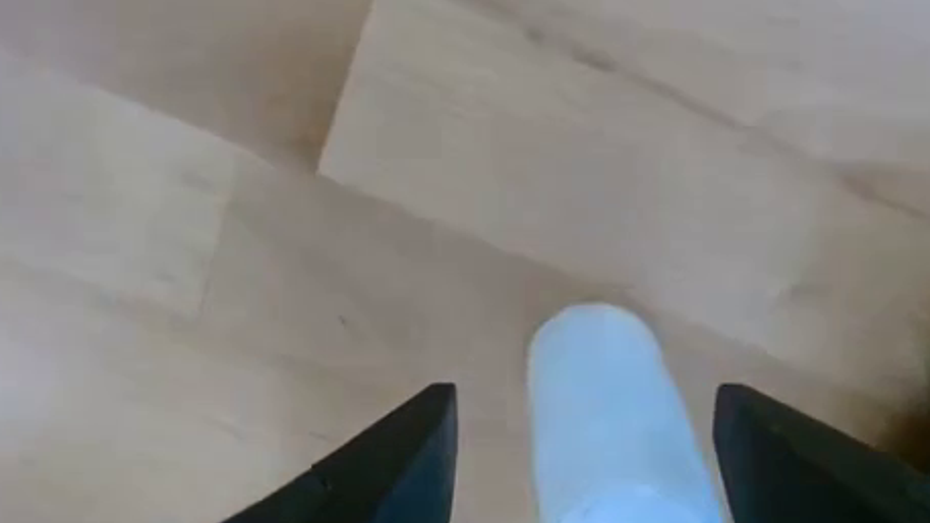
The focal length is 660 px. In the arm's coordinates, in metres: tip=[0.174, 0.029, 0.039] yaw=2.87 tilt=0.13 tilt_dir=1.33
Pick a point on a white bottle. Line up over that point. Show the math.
White bottle: at (623, 479)
Where the gripper would land: (583, 263)
Error right in the picture ≈ 0.002 m
Error up in the picture ≈ -0.009 m
Picture right, in the arm's axes = (cos(yaw), sin(yaw)) = (cos(2.87), sin(2.87)) = (-0.963, 0.268)
Picture up, in the arm's axes = (-sin(yaw), cos(yaw)) = (-0.268, -0.963)
Move = error right × picture right + error up × picture up = 0.002 × (-0.963, 0.268) + (-0.009) × (-0.268, -0.963) = (0.000, 0.009) m
Goal = tip + move = (0.174, 0.029) + (0.000, 0.009) = (0.174, 0.038) m
Distance to move = √(0.000² + 0.009²) = 0.009 m
Lined up before the move (within 0.02 m)? 0.009 < 0.02, so yes
